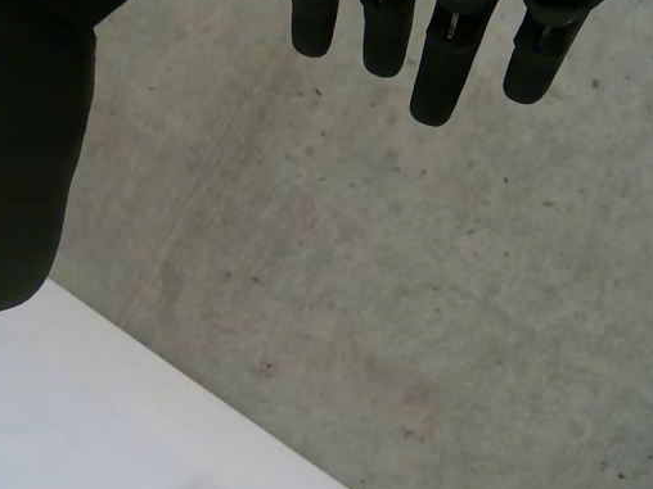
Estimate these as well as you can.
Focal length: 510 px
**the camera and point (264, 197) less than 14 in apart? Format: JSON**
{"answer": false}

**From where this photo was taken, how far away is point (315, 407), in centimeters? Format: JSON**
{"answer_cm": 67.3}

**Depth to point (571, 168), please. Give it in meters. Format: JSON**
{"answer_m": 0.633}

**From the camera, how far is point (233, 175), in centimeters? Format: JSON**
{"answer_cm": 69.0}

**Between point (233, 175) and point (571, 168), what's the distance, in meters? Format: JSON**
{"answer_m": 0.427}

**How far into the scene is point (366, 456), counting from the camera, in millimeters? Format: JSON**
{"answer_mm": 663}

